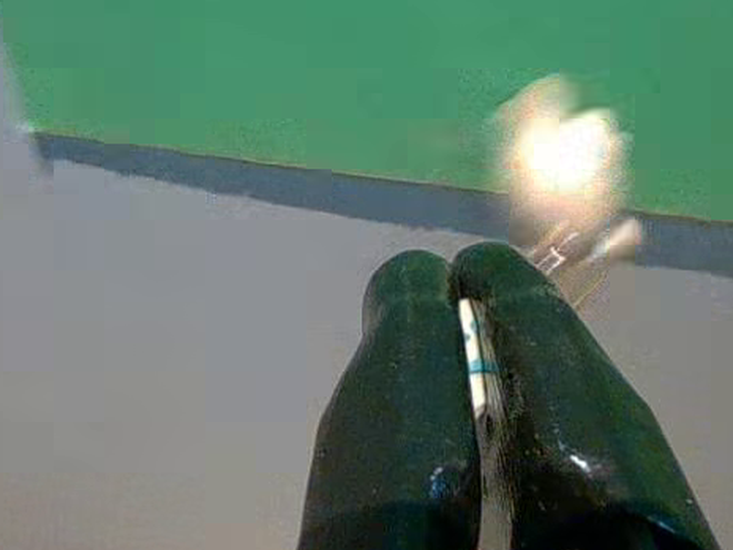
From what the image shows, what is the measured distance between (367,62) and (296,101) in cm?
3.0

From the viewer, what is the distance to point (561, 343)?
6.8 centimetres

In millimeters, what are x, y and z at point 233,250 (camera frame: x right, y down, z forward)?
(-58, -11, 285)

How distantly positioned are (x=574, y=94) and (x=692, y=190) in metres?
0.063

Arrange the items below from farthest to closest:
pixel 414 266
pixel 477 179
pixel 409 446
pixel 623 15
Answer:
pixel 477 179
pixel 623 15
pixel 414 266
pixel 409 446

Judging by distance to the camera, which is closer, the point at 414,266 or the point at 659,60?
the point at 414,266

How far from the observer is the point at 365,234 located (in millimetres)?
270

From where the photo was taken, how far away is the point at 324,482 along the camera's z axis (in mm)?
62

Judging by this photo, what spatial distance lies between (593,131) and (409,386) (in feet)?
0.603

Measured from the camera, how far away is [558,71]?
20.9 cm

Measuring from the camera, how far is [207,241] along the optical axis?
283 mm

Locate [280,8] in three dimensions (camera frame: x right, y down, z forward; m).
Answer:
(-0.028, -0.088, 0.208)

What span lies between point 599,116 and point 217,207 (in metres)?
0.155

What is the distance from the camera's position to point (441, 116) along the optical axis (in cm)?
22.5

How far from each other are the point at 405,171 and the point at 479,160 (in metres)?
0.029

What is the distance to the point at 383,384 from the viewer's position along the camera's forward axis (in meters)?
0.066

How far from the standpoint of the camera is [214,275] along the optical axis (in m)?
0.296

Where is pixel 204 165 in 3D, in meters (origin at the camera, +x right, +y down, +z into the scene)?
(-0.064, -0.044, 0.256)

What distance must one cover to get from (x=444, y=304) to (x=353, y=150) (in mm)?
170

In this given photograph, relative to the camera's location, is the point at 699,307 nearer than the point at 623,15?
No

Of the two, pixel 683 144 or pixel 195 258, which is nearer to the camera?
pixel 683 144

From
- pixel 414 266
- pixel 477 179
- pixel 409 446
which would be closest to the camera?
pixel 409 446

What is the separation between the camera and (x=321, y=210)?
0.265 metres
